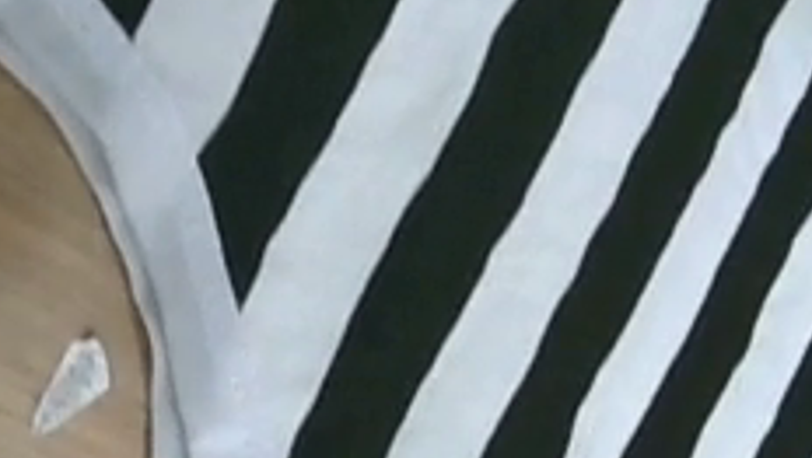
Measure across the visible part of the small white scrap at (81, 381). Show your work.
Real size ≈ 1.5 cm
Edges: (55, 431), (101, 344)
Apparent size = sqrt((101 - 55)^2 + (431 - 344)^2) = 98 px
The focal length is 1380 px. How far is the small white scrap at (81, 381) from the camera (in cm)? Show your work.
Distance from the camera = focal length * real size / apparent size = 1380 * 1.5 / 98 = 21.1 cm
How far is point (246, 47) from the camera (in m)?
0.206
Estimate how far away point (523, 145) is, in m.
0.236
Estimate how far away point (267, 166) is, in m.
0.213
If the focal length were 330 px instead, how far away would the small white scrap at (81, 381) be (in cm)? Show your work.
Distance from the camera = focal length * real size / apparent size = 330 * 1.5 / 98 = 5.1 cm
